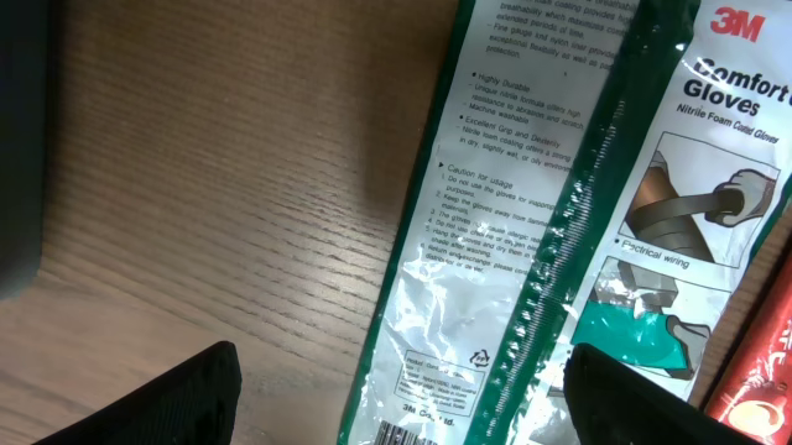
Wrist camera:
Relative to the end effector, the glove pack at <545, 223> falls on the right.
To be level with the glove pack at <545, 223>, the gripper must still advance 6.6 centimeters.
Aligning the fingers with the glove pack at <545, 223>, as seen in the wrist camera, takes a vertical move of 0.6 centimeters up.
